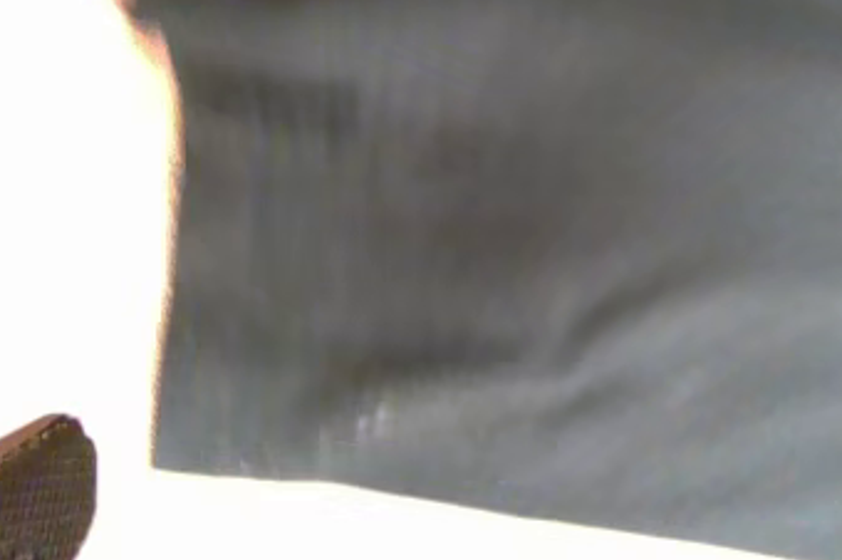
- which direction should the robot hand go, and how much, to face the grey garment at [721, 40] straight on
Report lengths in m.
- 0.051 m to the right and 0.024 m up.
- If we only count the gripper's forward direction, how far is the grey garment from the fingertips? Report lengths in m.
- 0.092 m.
